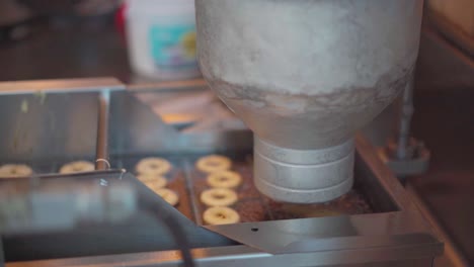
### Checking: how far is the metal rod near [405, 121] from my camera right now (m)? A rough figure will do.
1.31 meters

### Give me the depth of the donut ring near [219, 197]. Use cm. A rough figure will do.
126 centimeters

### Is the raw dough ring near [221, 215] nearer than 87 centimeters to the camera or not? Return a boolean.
False

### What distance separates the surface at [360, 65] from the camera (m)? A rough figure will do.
1.02 meters

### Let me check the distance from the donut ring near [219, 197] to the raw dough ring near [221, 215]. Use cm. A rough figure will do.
6 centimeters

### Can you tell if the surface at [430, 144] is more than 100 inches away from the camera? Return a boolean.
False

